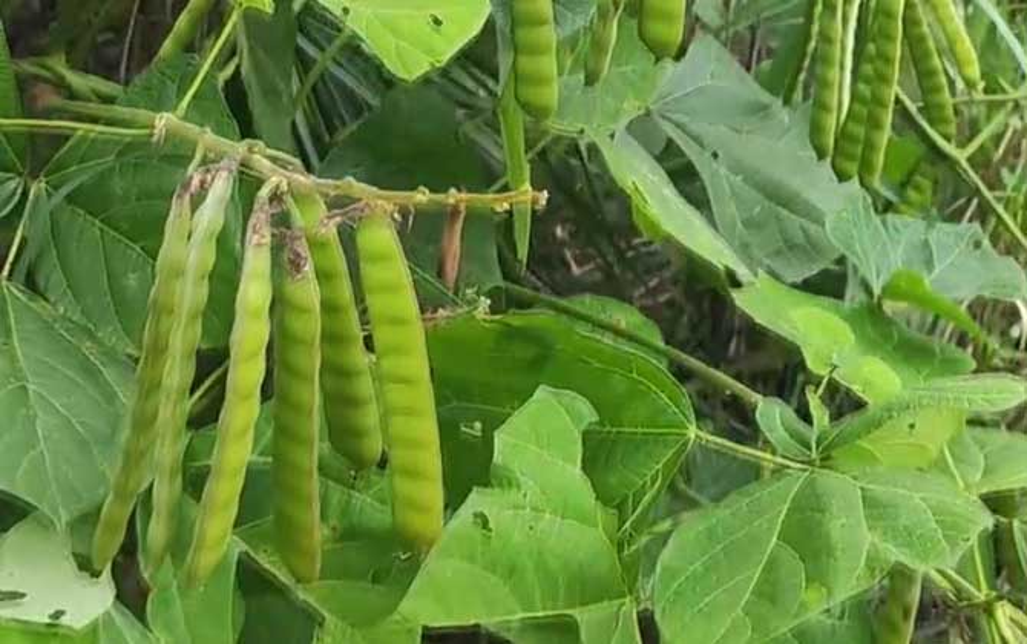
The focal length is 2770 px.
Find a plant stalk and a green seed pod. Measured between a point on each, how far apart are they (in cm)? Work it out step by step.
Plant stalk: at (641, 341), depth: about 87.4 cm
Green seed pod: at (183, 365), depth: about 64.4 cm
Difference in the image plane: about 11.7 cm
Depth difference = 87.4 - 64.4 = 23.0 cm
Straight-line distance = sqrt(difference in the image plane^2 + depth difference^2) = sqrt(11.7^2 + 23.0^2) = 25.8 cm
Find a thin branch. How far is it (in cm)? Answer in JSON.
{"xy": [262, 158], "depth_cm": 66.7}
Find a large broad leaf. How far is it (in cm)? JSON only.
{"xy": [126, 218], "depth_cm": 76.1}
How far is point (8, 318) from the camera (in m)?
0.737
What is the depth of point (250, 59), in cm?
83.8
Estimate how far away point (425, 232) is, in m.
0.890
